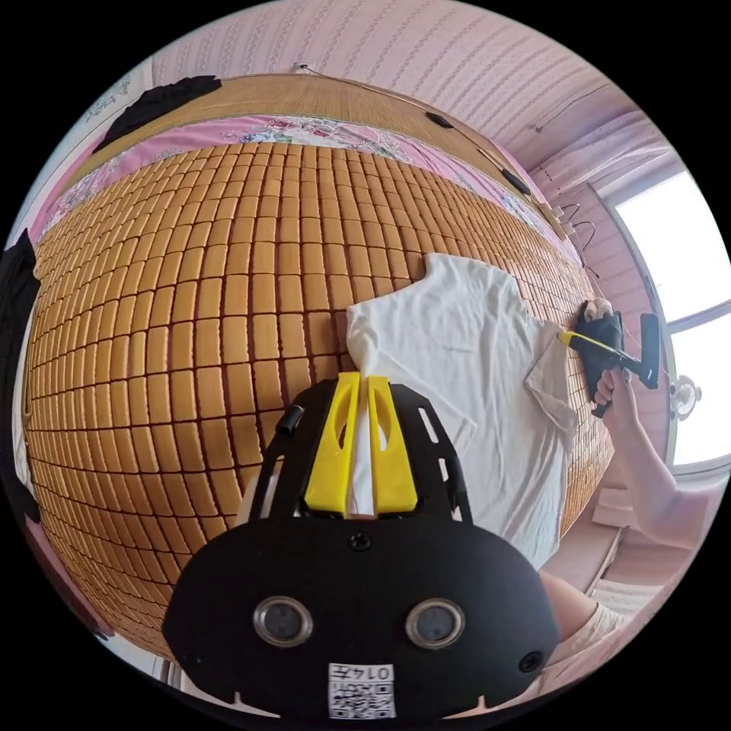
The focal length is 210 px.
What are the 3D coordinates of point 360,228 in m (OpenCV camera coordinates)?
(-0.008, -0.177, 0.229)

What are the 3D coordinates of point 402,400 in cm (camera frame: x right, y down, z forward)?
(1.7, 1.3, 10.2)

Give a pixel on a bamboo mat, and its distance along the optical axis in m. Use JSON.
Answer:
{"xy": [190, 304], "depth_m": 0.150}

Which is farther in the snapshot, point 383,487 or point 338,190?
point 338,190

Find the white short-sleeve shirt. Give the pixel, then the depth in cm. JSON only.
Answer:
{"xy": [464, 358], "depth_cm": 25.2}

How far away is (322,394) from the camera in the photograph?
0.337ft

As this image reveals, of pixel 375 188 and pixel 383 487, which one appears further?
pixel 375 188

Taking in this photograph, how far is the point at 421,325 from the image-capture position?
0.766 feet

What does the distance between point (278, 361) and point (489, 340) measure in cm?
27.2

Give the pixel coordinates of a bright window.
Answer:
(685, 251)

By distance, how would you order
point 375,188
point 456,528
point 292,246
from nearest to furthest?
point 456,528
point 292,246
point 375,188

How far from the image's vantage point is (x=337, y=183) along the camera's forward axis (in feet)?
0.770

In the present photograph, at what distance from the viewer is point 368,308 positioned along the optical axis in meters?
0.209

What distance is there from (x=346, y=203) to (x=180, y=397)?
0.290 m

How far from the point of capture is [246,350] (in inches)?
6.47

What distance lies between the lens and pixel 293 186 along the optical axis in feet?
0.686

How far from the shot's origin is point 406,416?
0.093 meters

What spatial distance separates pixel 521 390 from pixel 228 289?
40.3 centimetres

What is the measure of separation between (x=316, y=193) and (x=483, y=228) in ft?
1.104

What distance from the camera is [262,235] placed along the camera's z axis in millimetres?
185
